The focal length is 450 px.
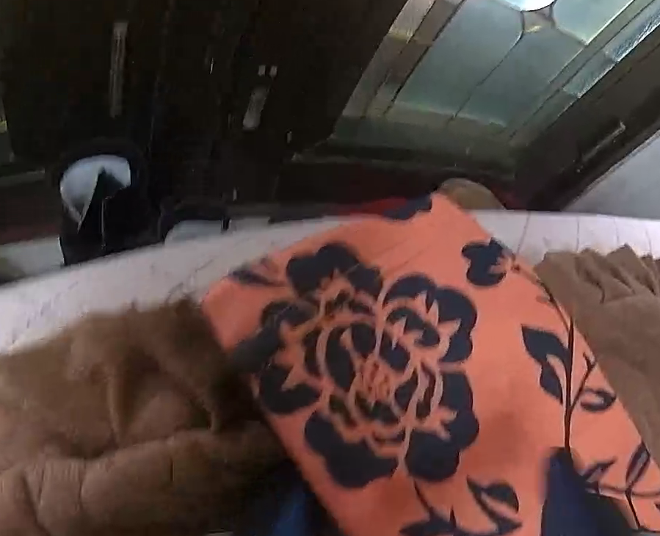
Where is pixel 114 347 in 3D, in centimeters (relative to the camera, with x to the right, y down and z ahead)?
(-5.1, 1.6, 9.7)

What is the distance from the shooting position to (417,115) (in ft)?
1.931

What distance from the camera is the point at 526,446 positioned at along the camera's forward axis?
12.0 cm

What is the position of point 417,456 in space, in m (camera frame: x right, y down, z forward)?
(0.021, 0.047, 0.104)

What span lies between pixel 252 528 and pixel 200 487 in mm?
17

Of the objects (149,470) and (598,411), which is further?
(598,411)

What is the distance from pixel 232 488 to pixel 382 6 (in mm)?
455

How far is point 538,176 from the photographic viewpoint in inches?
30.37

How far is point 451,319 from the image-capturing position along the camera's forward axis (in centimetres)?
13.0

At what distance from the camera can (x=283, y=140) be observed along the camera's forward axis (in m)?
0.570

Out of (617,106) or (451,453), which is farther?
(617,106)

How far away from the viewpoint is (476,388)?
0.122 metres

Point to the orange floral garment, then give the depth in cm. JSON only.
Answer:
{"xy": [432, 422], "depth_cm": 11.1}

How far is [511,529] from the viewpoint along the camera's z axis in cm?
10.5

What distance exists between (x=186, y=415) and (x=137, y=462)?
0.63 inches

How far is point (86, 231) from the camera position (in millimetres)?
472

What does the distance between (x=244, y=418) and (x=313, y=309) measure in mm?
30

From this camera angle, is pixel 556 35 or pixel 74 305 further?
pixel 556 35
